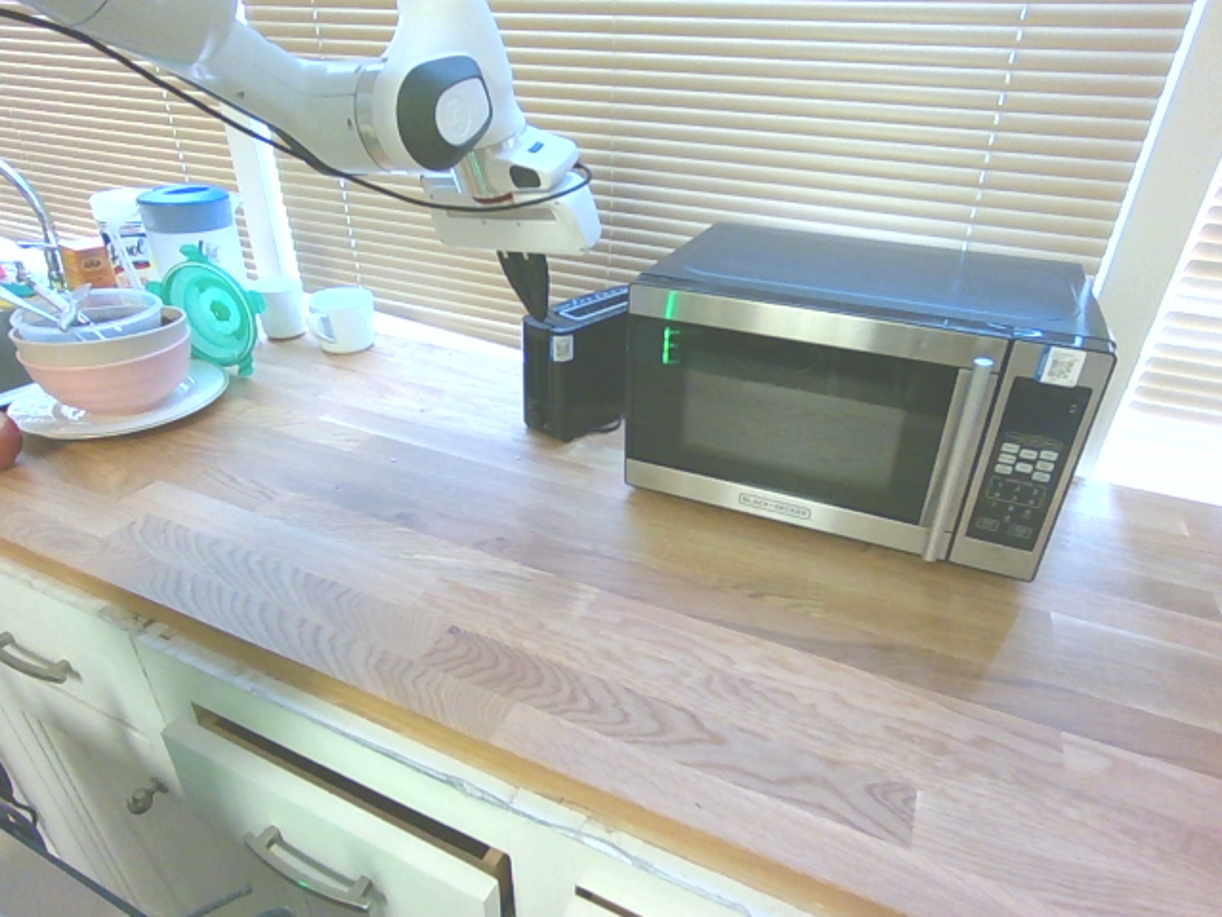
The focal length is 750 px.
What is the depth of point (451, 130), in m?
0.622
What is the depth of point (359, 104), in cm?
60.9
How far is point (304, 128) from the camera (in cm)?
64.4
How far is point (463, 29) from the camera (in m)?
0.633
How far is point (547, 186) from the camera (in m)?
0.710
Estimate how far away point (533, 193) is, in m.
0.728
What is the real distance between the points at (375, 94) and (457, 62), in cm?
7.3
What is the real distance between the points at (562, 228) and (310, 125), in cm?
24.2
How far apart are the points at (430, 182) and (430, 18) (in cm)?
19.3
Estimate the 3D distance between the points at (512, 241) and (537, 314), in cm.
10.0
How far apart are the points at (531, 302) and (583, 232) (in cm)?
14.2
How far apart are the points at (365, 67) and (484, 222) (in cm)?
20.8
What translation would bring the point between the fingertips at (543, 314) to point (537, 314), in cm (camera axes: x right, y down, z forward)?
-0.6, 0.2, -0.9
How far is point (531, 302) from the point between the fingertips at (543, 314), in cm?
2.5
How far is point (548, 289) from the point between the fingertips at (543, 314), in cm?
3.5
